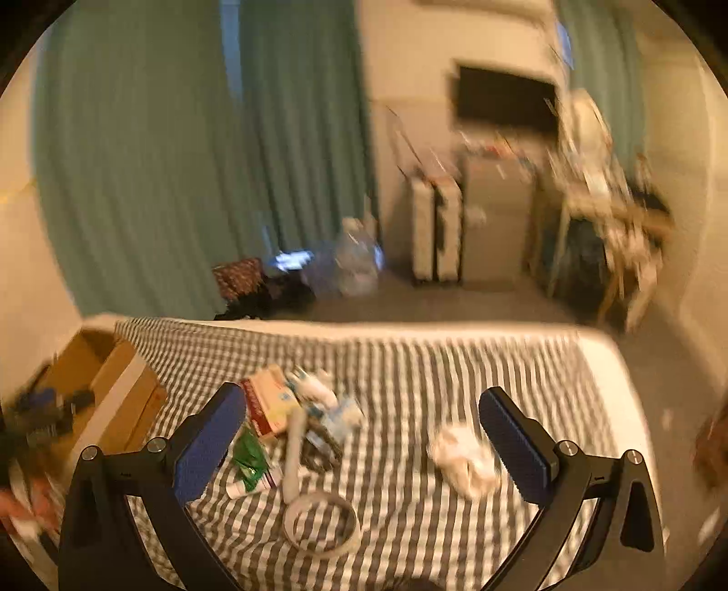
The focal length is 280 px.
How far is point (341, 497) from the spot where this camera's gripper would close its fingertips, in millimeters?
228

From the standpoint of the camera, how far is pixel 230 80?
1.331 m

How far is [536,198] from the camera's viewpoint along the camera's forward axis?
1.512 metres

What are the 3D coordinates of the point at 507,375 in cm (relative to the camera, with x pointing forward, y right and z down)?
(35.2, 20.3, 10.1)

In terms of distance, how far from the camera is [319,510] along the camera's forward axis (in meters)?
0.250

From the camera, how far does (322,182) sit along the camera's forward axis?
189.1 centimetres

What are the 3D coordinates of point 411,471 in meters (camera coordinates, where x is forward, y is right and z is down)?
(0.277, 0.054, 0.190)

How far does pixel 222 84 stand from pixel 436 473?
222.3cm

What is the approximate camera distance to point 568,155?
128.1 centimetres

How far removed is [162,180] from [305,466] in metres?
1.401

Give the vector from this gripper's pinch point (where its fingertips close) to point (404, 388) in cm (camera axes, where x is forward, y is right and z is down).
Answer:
(22.7, 5.2, 7.4)

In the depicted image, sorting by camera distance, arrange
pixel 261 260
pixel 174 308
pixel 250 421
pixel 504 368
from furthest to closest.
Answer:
pixel 261 260
pixel 174 308
pixel 504 368
pixel 250 421

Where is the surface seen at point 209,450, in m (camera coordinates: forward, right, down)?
(0.071, -0.050, 0.047)

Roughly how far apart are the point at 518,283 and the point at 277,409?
1769mm

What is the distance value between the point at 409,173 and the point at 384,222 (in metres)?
0.397

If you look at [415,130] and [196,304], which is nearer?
[196,304]

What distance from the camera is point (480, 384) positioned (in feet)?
1.142

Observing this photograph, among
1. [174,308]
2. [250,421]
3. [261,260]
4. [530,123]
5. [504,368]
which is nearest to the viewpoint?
[250,421]

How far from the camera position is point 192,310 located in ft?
4.245

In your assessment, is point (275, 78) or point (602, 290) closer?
point (602, 290)

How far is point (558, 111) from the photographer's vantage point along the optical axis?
3.831ft

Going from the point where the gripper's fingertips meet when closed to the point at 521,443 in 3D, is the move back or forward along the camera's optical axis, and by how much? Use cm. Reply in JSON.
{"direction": "back", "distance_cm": 5.9}

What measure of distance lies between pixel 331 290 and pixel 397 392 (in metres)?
1.387

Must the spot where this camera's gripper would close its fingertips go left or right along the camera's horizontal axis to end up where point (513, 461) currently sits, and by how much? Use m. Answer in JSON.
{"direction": "right", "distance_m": 0.049}

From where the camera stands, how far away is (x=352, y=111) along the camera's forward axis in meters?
1.568

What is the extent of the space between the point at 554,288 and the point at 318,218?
1.756m

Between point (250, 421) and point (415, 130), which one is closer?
point (250, 421)
